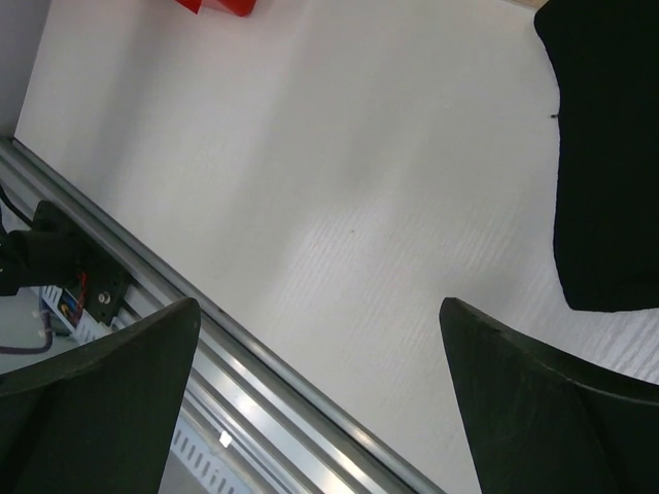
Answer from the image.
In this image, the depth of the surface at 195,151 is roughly 15.7 in.
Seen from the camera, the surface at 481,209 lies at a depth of 10.7 in.
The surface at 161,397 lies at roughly 4.5 in from the camera.
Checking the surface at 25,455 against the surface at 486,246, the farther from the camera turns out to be the surface at 486,246.
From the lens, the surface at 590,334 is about 9.4 in away.
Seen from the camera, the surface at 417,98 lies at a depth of 11.5 in.
